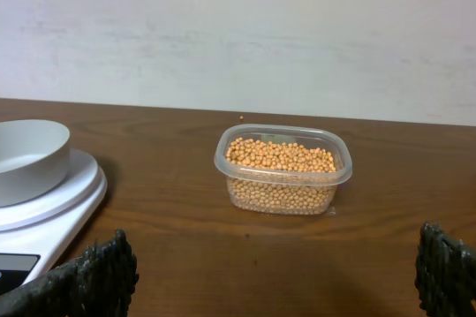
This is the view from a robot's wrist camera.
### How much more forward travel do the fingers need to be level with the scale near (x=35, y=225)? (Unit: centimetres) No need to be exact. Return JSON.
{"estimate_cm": 15}

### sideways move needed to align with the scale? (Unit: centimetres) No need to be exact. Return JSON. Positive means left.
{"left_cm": 23}

